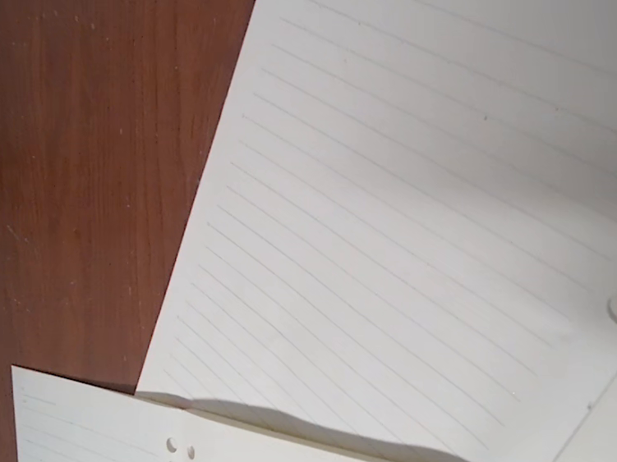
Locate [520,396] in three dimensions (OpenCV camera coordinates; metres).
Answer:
(0.056, 0.041, 0.141)

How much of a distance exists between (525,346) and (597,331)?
0.058 feet

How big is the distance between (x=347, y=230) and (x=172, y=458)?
122 mm

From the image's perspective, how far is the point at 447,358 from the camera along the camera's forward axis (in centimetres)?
15.4

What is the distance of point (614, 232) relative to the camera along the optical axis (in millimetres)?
131

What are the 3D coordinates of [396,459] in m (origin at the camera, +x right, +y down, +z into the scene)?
(0.027, 0.066, 0.163)

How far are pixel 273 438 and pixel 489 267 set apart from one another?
94 mm

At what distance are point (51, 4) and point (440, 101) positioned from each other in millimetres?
202

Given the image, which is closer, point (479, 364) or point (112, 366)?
point (479, 364)

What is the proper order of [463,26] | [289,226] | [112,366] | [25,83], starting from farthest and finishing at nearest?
[25,83] > [112,366] > [289,226] > [463,26]

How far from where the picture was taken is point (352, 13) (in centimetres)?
17.5

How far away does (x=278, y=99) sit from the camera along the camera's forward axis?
19.0 centimetres

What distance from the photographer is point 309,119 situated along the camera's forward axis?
0.184 m

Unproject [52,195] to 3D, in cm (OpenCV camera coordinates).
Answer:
(-12.4, -1.4, 27.5)

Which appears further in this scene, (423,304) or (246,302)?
(246,302)

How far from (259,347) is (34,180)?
16.1 cm

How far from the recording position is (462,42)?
0.506 feet

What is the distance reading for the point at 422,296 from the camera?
158 mm

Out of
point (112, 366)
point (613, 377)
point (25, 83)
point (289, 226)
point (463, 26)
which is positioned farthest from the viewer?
point (25, 83)

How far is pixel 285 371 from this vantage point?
0.622 feet

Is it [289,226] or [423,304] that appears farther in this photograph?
[289,226]

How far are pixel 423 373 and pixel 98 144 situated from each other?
0.571ft

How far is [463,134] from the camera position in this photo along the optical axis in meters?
0.153
